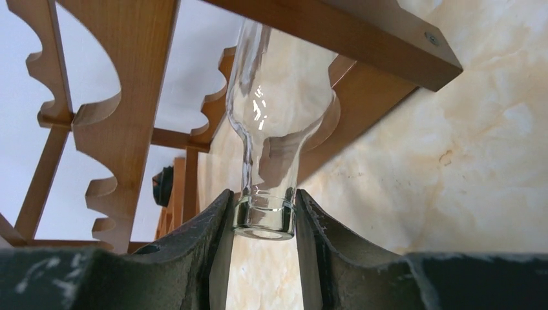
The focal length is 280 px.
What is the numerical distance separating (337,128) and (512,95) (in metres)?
0.08

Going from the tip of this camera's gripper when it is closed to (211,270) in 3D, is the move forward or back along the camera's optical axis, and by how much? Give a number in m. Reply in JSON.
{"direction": "back", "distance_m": 0.069}

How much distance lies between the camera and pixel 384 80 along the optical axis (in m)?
0.13

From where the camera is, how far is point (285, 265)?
228 mm

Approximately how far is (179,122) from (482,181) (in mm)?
568

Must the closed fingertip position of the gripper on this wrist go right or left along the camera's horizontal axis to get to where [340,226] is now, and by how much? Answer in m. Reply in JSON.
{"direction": "right", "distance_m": 0.026}

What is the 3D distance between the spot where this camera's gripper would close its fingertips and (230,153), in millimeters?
276

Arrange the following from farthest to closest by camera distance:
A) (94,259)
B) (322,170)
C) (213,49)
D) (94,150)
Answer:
(213,49) → (322,170) → (94,150) → (94,259)

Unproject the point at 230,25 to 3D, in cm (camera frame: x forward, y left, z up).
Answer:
(49.0, 7.7, 23.1)

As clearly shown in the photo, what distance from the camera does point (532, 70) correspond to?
9.8 centimetres

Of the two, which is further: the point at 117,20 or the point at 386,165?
the point at 386,165

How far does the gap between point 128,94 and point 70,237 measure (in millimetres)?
792

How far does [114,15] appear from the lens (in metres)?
0.09

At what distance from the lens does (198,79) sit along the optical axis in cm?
54.2

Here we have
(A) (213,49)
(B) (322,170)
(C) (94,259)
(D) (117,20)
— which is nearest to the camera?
(C) (94,259)

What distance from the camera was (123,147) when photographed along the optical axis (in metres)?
0.15

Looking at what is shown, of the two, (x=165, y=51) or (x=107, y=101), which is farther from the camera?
(x=107, y=101)

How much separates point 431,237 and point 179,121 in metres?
0.55

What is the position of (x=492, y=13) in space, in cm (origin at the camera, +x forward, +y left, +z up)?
(11.3, -8.9, 5.9)

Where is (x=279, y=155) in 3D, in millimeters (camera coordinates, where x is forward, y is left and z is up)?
(136, -3, 0)

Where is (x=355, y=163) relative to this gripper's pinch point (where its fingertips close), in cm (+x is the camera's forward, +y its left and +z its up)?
(2.4, -5.4, 1.6)

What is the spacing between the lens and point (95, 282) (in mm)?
33

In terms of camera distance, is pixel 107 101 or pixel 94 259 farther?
pixel 107 101

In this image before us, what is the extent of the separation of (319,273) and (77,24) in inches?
21.79

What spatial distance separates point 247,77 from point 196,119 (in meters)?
0.48

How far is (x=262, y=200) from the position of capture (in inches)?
5.19

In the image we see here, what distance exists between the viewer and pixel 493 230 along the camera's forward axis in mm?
101
